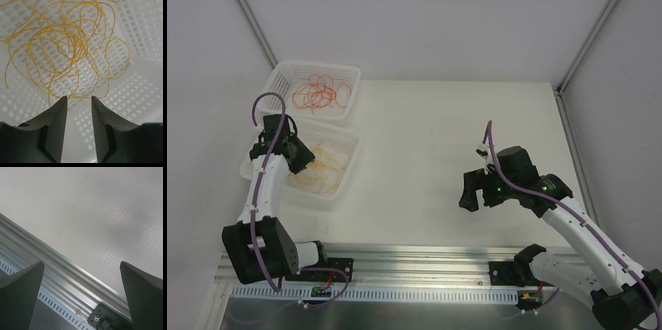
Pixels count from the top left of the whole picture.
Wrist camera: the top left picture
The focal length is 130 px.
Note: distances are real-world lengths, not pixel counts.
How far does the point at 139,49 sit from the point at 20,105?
0.792ft

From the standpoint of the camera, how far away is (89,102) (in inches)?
11.11

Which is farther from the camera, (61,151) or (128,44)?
(128,44)

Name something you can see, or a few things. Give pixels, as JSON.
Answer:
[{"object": "yellow-orange cables", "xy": [69, 47]}]

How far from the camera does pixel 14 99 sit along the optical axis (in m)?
0.23

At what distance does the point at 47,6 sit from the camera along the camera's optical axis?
213mm

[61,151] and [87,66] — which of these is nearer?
[61,151]

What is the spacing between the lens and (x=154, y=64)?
24.3 cm

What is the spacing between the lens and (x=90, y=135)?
236 mm

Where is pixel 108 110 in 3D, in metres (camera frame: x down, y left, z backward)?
(0.022, -0.020, -0.100)

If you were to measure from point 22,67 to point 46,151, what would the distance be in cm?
20.1

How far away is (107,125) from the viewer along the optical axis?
2.73 inches

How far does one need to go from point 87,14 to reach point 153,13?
105mm

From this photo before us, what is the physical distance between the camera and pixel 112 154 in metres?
0.06

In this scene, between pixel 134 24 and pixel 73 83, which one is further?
pixel 73 83

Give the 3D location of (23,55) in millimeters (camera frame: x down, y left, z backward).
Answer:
(-45, 101, -228)

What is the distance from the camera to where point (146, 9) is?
0.583ft

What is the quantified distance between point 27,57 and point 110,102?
0.17 metres
